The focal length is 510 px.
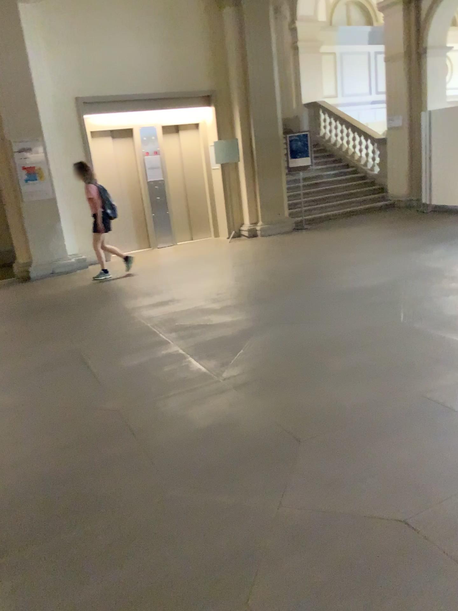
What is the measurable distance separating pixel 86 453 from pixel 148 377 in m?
0.98

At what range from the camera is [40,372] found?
404 centimetres

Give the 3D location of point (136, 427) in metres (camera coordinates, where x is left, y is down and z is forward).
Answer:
(0.55, 0.76, 3.01)

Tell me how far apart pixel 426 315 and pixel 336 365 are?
1.28 m

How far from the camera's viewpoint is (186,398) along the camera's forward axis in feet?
10.9

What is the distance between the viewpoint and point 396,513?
6.80 feet

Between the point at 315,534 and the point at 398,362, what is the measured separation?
69.4 inches

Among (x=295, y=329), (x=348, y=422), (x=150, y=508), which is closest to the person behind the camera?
(x=150, y=508)

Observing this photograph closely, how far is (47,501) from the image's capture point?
242 cm

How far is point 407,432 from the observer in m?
2.64

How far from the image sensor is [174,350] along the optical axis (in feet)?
13.7

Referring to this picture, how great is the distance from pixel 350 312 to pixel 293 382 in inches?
56.1

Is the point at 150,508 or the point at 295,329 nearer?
the point at 150,508

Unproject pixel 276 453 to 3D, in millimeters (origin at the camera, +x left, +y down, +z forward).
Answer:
(-249, 791, 2588)

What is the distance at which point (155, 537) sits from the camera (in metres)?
2.09

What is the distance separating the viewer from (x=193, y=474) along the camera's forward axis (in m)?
2.48

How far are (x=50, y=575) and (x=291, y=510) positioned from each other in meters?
0.99

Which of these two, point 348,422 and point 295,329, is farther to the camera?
point 295,329

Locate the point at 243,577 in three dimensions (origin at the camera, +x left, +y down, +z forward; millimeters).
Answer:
(-56, 1012, 1837)

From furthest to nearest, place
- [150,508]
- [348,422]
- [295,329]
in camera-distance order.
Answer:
[295,329], [348,422], [150,508]

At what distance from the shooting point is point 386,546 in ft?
6.27

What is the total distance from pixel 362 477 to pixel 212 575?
0.84m
